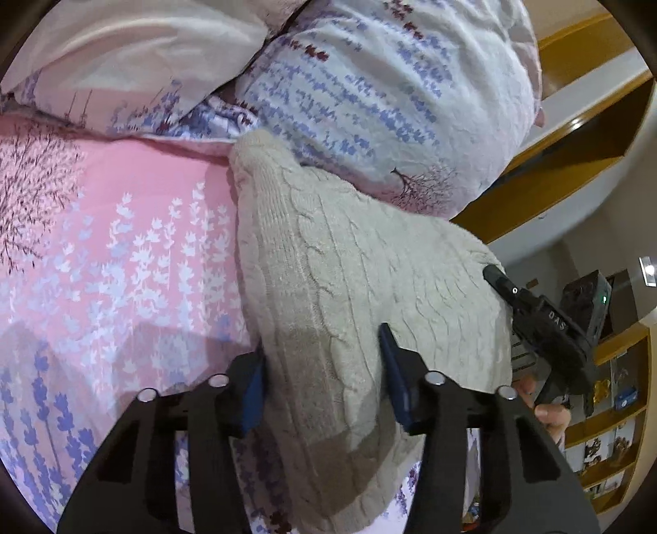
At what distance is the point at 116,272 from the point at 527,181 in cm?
175.8

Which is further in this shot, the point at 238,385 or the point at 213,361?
the point at 213,361

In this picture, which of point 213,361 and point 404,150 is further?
point 404,150

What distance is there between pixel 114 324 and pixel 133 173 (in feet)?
0.295

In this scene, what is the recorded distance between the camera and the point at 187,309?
110 millimetres

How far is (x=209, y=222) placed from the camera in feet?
0.451

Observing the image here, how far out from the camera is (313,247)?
0.112 metres

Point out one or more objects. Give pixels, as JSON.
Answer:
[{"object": "cream cable-knit sweater", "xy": [349, 267]}, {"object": "pink flowered bed sheet", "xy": [103, 247]}]

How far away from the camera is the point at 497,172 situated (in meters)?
0.301

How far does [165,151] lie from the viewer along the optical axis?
0.433ft

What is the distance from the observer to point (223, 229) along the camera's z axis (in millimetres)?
141

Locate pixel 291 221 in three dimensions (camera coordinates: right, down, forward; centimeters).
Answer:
(-1.6, -2.2, 11.5)

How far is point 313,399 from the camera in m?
0.087

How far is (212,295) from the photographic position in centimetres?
12.0

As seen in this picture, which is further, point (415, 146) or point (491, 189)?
point (491, 189)

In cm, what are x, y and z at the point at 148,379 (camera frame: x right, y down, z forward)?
(-7.8, 4.8, 8.2)

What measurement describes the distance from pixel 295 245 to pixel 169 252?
0.068 meters
